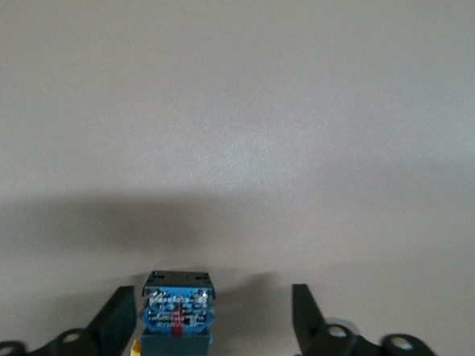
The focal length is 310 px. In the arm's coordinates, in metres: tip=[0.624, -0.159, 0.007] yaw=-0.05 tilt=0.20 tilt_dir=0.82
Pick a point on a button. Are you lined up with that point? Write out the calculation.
Button: pixel (175, 316)
Where the gripper would land: (213, 294)
Offset right in the image ≈ -0.019 m
Offset up in the image ≈ -0.005 m
Image right, in the arm's axes = (cos(yaw), sin(yaw)) = (cos(-0.05), sin(-0.05)) = (0.999, -0.050)
Image up, in the arm's axes = (-sin(yaw), cos(yaw)) = (0.050, 0.999)
Move = offset right × image right + offset up × image up = -0.019 × (0.999, -0.050) + (-0.005) × (0.050, 0.999) = (-0.019, -0.004) m
Target = tip + move = (0.624, -0.159) + (-0.019, -0.004) = (0.605, -0.163) m
Distance to move = √((-0.019)² + (-0.004)²) = 0.019 m
Lined up (within 0.02 m)? 0.019 < 0.02, so yes
